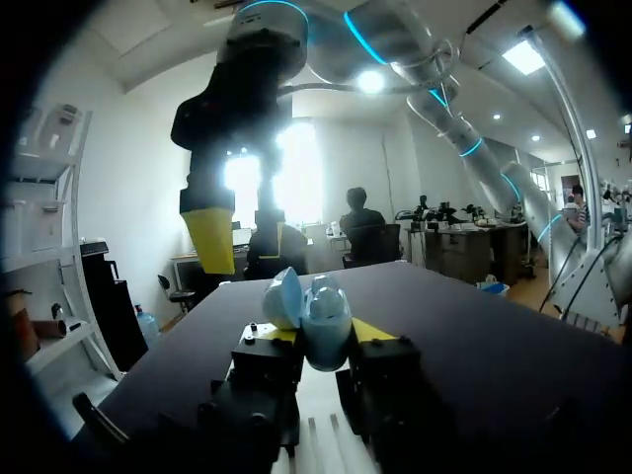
<question>What's the additional depth of pixel (410,273) compared with the case @ (326,320)? Reply in plain English.</question>
<answer>From the camera, pixel (410,273) is more distant than the case @ (326,320) by 0.5 m.</answer>
<question>Compare the depth of pixel (404,202) and pixel (162,250); which is closer to the camera? Reply in plain English.</question>
<answer>When pixel (404,202) and pixel (162,250) are compared by distance to the camera, the closer is pixel (162,250).</answer>
<question>the depth at pixel (426,159)? Reply in plain English.</question>
<answer>The z-distance from the camera to pixel (426,159) is 2.6 m.</answer>
<question>How far away does pixel (298,124) sit from the point where this was shot? Reply in plain English.</question>
<answer>The depth at pixel (298,124) is 2.6 m.</answer>
<question>Estimate the camera's range to pixel (373,130). Reply in plain English.</question>
<answer>Relative to the camera, pixel (373,130) sits at a depth of 2.9 m.</answer>
